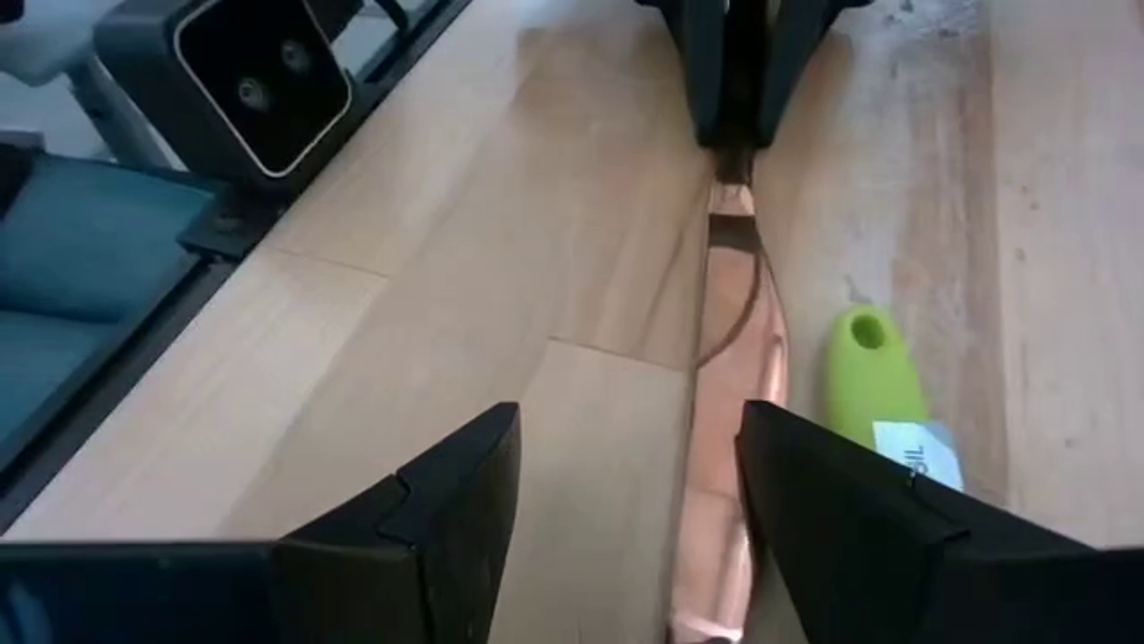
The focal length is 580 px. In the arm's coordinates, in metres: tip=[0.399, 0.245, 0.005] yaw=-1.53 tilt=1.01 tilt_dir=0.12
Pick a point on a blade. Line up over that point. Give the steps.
Blade: pixel (726, 430)
Where the gripper would land: (633, 448)
Error right in the picture ≈ 0.019 m
Error up in the picture ≈ 0.003 m
Picture right, in the arm's axes = (cos(yaw), sin(yaw)) = (cos(-1.53), sin(-1.53)) = (0.041, -0.999)
Picture up, in the arm's axes = (-sin(yaw), cos(yaw)) = (0.999, 0.041)
Move = error right * picture right + error up * picture up = 0.019 * (0.041, -0.999) + 0.003 * (0.999, 0.041) = (0.004, -0.019) m
Target = tip + move = (0.399, 0.245) + (0.004, -0.019) = (0.403, 0.226) m
Distance to move = sqrt(0.004^2 + (-0.019)^2) = 0.019 m
Lined up already (within 0.02 m)? 0.019 < 0.02, so yes
